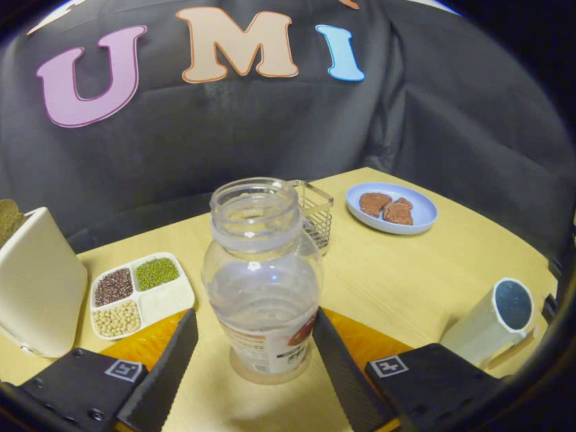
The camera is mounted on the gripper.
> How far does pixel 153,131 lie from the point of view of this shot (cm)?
40.7 centimeters
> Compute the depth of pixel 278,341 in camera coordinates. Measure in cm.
10.7 centimeters
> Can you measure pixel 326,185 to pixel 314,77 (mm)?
383 millimeters
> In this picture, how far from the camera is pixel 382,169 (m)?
0.831 meters
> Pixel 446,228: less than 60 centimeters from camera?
yes
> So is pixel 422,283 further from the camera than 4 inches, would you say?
yes
